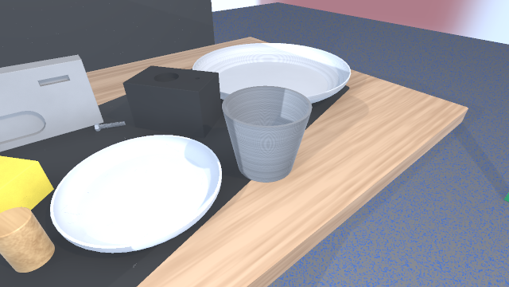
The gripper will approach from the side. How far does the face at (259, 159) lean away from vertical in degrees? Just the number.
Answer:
10
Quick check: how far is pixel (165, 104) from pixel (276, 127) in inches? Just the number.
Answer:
6.9
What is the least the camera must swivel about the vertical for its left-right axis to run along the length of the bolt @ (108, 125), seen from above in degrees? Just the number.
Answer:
17
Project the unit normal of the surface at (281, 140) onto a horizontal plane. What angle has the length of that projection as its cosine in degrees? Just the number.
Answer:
10
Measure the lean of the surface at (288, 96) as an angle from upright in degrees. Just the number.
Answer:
10
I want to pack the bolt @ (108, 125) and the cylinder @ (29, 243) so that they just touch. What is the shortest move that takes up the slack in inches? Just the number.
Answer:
7.0
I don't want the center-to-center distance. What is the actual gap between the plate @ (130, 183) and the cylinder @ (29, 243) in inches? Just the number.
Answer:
0.3
